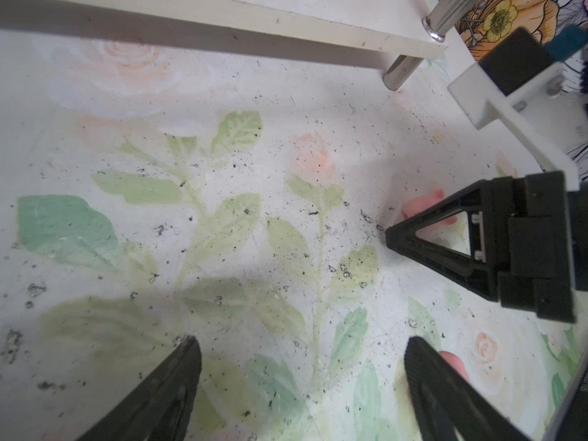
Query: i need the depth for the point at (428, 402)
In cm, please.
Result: 8.2 cm
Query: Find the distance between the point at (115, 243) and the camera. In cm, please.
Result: 13.8 cm
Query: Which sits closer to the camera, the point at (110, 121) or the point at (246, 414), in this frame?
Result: The point at (246, 414)
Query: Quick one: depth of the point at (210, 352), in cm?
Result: 13.9 cm
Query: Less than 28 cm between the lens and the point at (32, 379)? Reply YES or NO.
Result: YES
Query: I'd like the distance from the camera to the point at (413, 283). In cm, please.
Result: 21.0 cm
